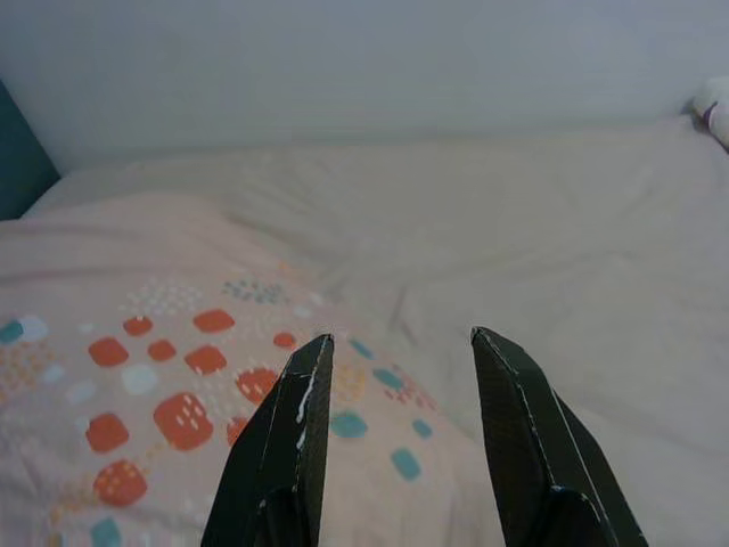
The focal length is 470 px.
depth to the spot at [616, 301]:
56.1 cm
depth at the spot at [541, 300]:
56.7 cm
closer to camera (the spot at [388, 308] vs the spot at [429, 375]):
the spot at [429, 375]
